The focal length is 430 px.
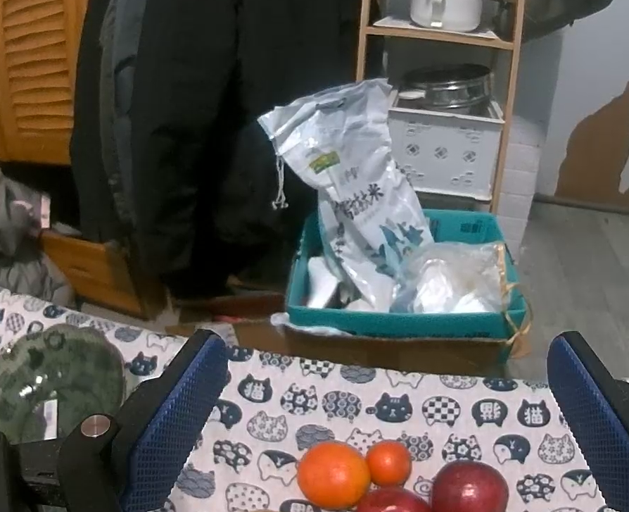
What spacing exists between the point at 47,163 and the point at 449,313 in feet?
3.038

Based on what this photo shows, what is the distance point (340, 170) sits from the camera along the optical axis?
2.068ft

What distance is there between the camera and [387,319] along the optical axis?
0.590 metres

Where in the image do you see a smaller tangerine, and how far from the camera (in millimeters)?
(388, 463), 363 millimeters

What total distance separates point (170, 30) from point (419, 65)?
0.625 meters

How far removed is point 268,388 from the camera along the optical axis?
0.466 metres

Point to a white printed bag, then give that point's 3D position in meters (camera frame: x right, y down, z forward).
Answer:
(359, 195), at (0.069, -0.095, 0.672)

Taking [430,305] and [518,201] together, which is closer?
[430,305]

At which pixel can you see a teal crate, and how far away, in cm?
(401, 322), 59.0 cm

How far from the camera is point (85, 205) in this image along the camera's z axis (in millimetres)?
774

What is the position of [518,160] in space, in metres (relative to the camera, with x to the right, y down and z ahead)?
(0.546, -0.256, 1.057)

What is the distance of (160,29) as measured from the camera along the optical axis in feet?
1.867

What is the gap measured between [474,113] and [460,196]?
0.179m

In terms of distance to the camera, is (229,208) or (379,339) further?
(229,208)

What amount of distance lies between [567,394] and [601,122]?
1683mm

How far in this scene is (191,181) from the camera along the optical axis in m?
0.699

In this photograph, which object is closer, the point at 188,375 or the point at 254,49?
the point at 188,375

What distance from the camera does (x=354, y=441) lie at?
0.419 metres

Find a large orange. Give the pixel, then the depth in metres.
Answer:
(332, 475), 0.342 metres

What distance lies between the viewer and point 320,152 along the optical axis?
0.600m

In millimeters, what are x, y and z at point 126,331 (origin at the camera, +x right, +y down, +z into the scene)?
(-251, 101, 534)
